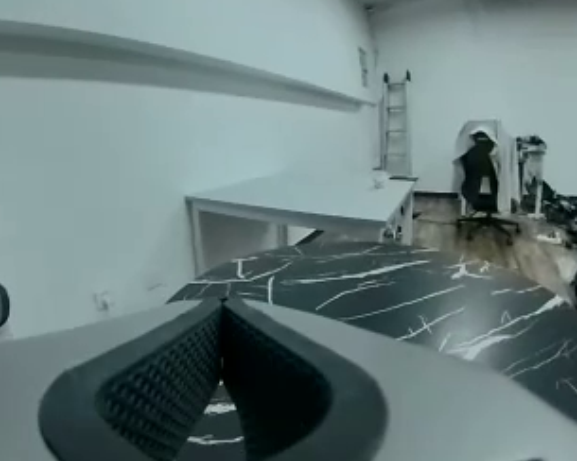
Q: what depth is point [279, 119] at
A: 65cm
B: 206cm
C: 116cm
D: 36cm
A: B: 206cm
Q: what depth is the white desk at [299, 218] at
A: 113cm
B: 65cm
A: A: 113cm
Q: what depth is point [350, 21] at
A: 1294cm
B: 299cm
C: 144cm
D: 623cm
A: B: 299cm
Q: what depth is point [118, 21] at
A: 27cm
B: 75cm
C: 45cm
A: B: 75cm
